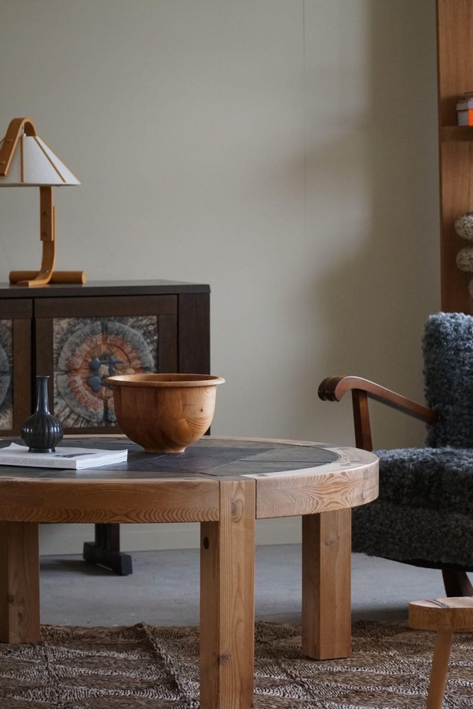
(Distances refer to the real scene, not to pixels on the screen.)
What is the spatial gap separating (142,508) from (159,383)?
575 millimetres

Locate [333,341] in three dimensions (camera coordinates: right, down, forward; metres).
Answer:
(0.38, -0.05, 8.57)

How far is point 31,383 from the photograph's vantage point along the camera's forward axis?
708 centimetres

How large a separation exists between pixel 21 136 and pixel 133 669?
2.64m

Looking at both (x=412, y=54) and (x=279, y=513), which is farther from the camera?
(x=412, y=54)

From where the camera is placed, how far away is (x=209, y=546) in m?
4.47

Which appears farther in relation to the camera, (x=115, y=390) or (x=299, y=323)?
(x=299, y=323)

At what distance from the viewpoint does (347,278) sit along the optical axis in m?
8.58

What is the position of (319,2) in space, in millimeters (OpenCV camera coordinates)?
(320, -1354, 8400)

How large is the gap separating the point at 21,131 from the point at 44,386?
256cm

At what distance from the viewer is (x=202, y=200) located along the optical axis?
8.27 meters

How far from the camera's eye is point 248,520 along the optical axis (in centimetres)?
441

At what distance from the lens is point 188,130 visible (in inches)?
324

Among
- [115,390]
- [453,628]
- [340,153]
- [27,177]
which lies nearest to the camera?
[453,628]

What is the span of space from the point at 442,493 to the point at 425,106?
3143mm

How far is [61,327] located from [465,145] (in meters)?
2.02

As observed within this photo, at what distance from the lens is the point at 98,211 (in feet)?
26.5

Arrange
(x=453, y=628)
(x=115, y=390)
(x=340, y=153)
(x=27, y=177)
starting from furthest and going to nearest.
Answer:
(x=340, y=153)
(x=27, y=177)
(x=115, y=390)
(x=453, y=628)

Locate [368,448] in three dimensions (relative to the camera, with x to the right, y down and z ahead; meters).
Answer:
(0.38, 0.27, 6.22)

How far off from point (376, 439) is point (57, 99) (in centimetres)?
190

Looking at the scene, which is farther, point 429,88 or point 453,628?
point 429,88

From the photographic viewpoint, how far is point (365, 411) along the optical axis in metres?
6.33

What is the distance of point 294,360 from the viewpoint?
8.51m
